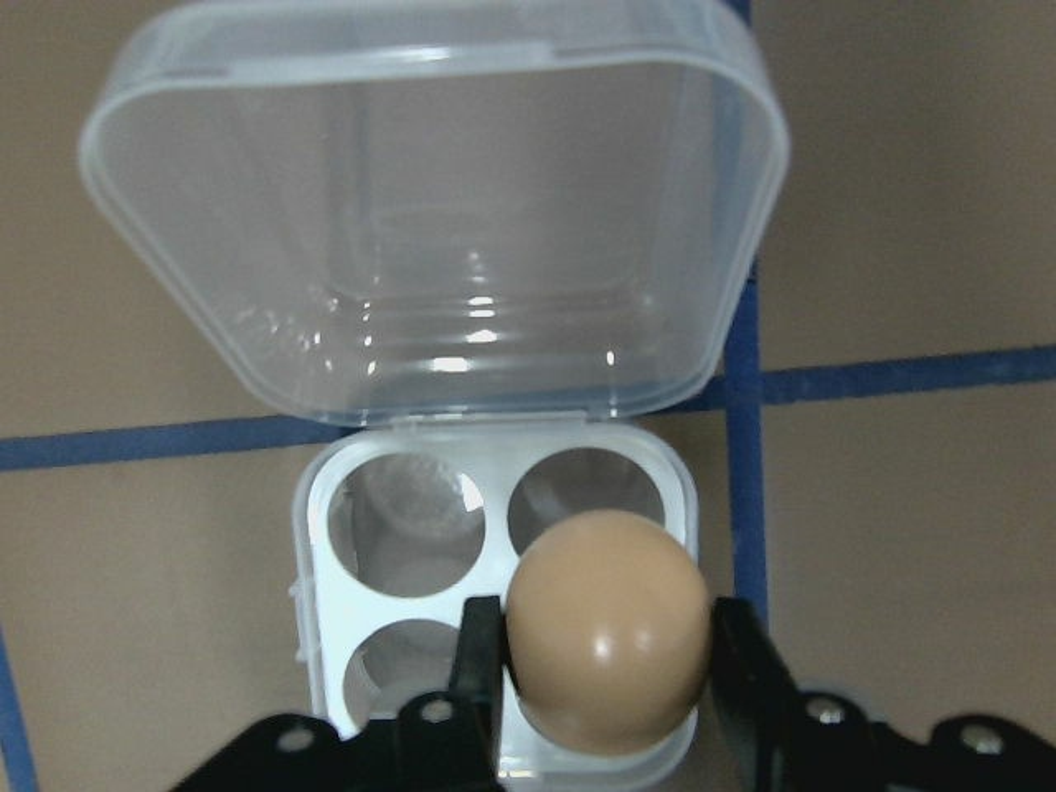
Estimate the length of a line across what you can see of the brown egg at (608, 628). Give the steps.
Real size: about 4.6 cm
Edges: (608, 510), (608, 756)
Size in pixels = 756 - 510 = 246 px
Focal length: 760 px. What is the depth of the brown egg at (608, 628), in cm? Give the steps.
Depth = focal length * real size / size in pixels = 760 * 4.6 / 246 = 14.2 cm
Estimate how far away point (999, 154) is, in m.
0.222
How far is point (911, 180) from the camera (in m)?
0.224
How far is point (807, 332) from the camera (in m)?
0.233
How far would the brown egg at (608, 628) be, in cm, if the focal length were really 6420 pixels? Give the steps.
Depth = focal length * real size / size in pixels = 6420 * 4.6 / 246 = 120.0 cm
